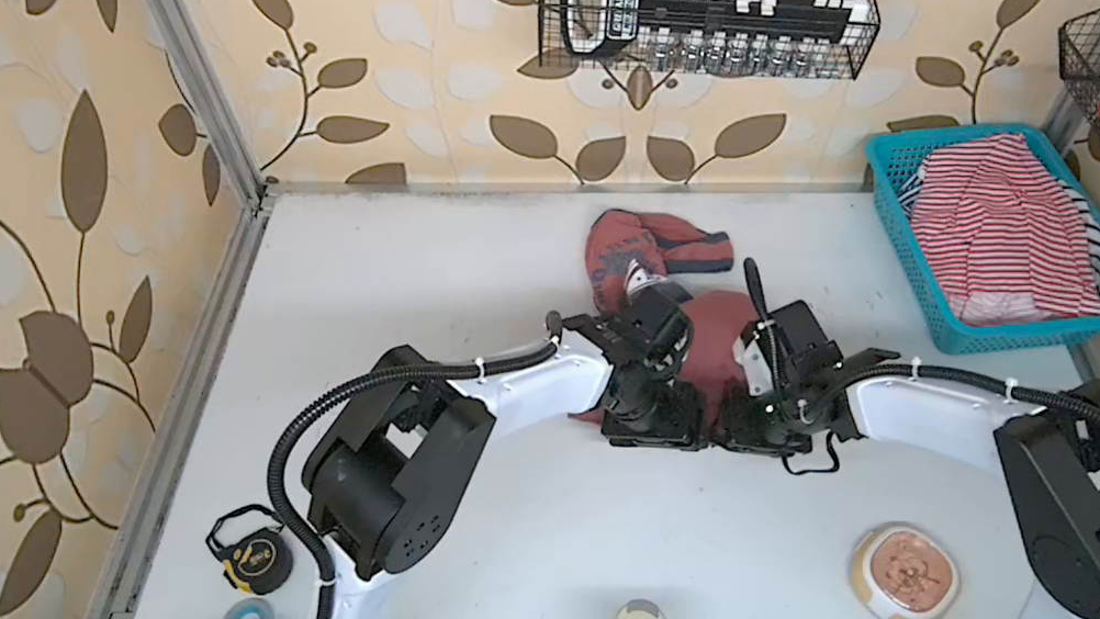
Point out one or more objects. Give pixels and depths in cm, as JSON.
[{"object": "beige round container pink lid", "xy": [906, 576], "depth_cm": 84.0}]
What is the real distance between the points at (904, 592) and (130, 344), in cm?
91.3
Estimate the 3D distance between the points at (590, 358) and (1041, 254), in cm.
71.3
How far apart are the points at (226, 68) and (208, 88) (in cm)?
3.7
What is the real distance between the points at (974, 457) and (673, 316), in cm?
30.6
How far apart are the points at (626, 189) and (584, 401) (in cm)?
63.5
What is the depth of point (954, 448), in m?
0.595
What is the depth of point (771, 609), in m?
0.850
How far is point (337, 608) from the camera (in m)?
0.576
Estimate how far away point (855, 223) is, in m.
1.192
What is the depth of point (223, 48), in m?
1.082
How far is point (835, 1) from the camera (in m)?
0.843
